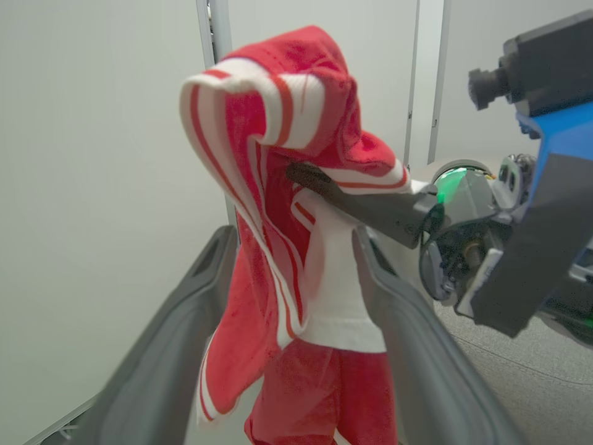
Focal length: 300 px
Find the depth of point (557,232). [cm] 8.9
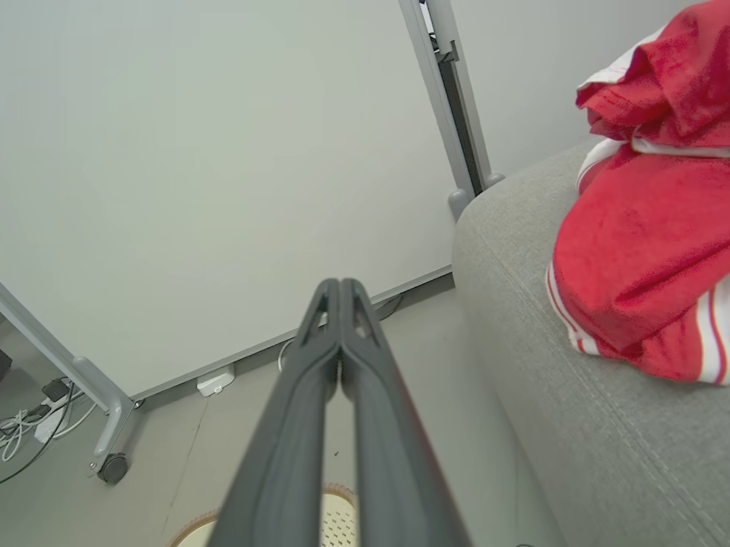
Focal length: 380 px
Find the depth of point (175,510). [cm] 68.8
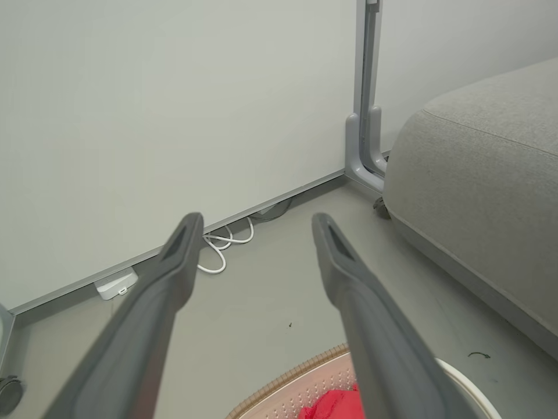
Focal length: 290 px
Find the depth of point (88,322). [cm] 63.4
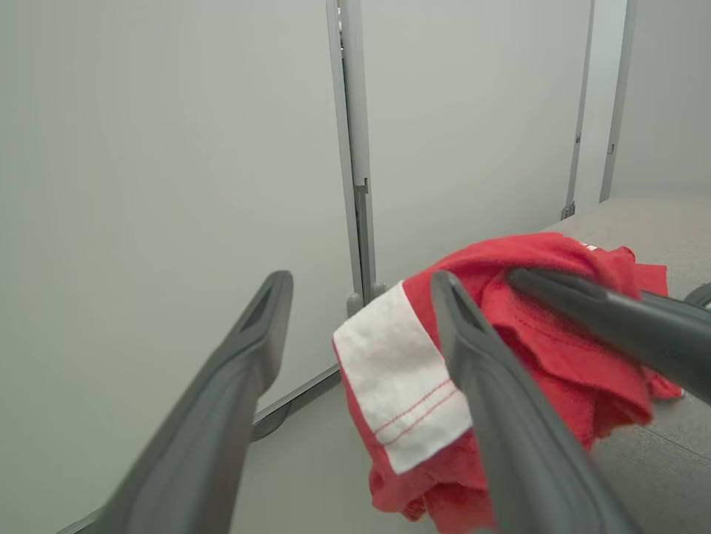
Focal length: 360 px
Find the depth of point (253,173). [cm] 62.9
